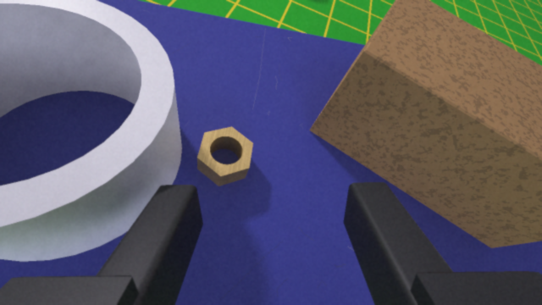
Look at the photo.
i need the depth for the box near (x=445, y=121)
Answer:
Roughly 111 mm
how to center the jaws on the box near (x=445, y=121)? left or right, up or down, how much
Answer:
79 mm right, then 19 mm up
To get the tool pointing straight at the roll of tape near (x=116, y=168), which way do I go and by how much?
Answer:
47 mm left, then 20 mm up
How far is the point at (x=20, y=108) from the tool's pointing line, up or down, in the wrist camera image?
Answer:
22 mm up
